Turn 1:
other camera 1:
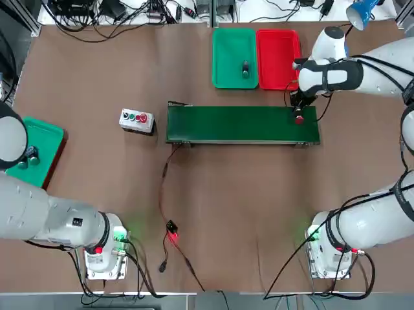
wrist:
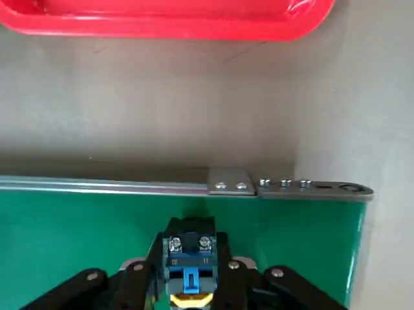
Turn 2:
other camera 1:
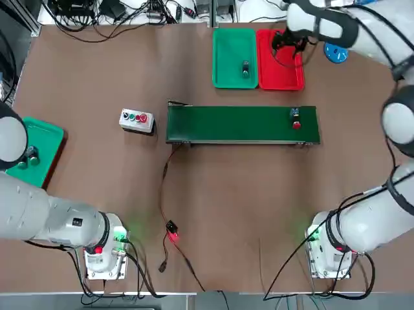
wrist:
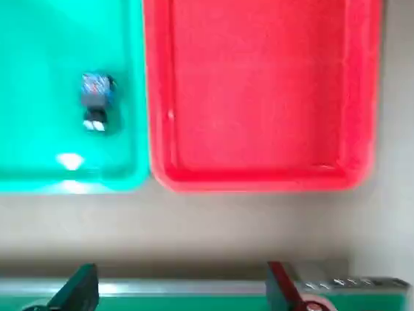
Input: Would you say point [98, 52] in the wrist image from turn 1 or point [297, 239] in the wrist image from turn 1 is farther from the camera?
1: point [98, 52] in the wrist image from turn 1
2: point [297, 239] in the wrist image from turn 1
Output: 1
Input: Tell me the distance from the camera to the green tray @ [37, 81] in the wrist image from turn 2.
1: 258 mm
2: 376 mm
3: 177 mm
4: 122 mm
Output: 2
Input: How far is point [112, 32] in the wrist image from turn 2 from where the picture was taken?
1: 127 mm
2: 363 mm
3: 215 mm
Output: 2
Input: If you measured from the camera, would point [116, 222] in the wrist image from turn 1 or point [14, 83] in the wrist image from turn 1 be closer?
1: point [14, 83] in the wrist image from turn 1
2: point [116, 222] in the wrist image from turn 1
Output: 2
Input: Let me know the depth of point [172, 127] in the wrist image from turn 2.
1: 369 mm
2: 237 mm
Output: 1
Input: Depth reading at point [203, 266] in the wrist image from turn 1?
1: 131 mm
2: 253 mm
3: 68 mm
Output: 1
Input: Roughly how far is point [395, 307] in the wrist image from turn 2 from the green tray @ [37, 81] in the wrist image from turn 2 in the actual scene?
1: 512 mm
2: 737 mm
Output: 1
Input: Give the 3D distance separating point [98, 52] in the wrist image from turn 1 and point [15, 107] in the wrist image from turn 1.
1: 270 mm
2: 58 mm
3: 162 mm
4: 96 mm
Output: 4
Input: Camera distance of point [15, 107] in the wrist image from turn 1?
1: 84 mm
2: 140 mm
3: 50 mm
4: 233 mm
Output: 4
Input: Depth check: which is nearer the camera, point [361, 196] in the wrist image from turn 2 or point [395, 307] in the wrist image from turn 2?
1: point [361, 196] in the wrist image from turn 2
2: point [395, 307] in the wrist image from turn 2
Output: 2
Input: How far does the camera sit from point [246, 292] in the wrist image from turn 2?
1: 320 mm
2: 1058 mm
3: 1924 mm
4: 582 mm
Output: 1
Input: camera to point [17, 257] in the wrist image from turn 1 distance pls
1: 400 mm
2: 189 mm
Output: 2
